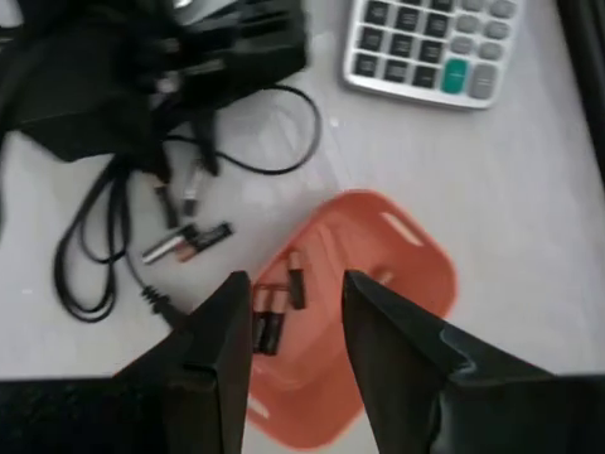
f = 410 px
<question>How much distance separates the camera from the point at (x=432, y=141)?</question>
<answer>I'd say 12.6 in.</answer>
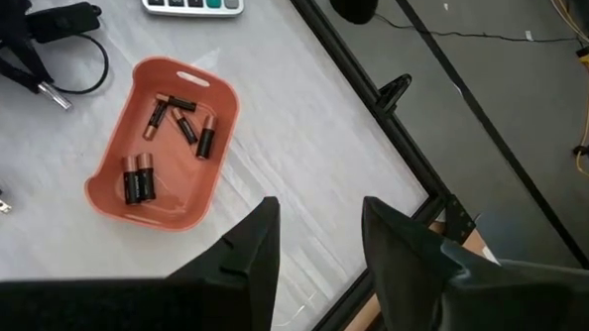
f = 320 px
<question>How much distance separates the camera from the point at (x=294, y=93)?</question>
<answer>I'd say 16.6 in.</answer>
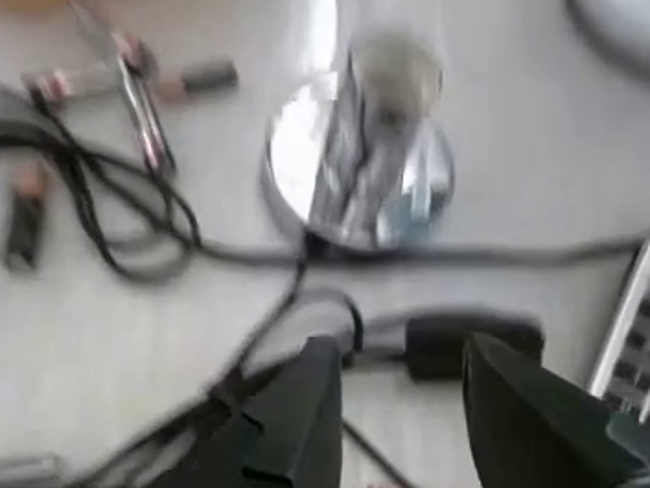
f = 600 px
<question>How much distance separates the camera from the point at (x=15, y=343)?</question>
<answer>I'd say 9.7 in.</answer>
